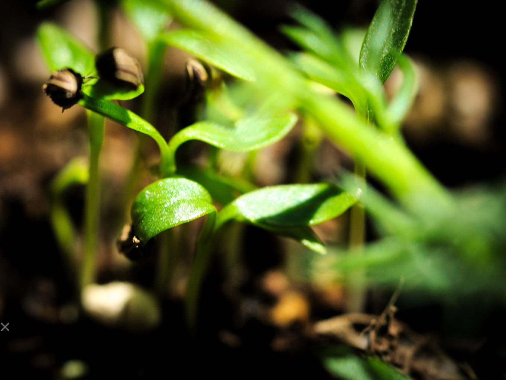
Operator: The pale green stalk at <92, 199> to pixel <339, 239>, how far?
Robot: 3.2 cm.
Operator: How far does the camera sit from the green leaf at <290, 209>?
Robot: 4.1 cm.
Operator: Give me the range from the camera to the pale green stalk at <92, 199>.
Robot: 5.1 cm.
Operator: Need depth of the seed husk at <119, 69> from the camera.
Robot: 4.0 cm.
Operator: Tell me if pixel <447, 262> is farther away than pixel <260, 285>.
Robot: Nope.
